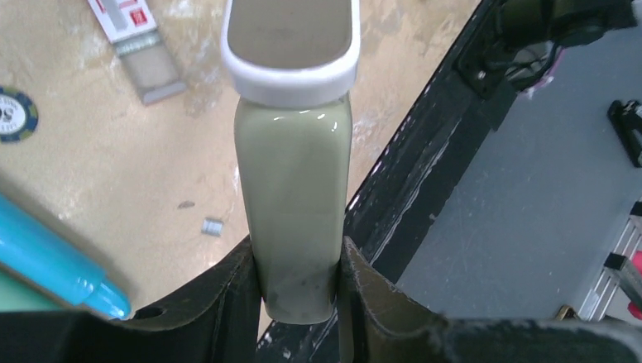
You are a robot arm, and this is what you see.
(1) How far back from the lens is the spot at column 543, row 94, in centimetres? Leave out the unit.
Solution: 50.4
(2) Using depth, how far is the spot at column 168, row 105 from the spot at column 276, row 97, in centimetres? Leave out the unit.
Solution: 26.1
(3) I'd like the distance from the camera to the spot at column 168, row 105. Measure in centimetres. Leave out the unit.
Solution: 30.0
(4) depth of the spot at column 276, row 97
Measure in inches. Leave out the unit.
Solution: 2.9
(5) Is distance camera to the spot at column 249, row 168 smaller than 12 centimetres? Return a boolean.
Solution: true
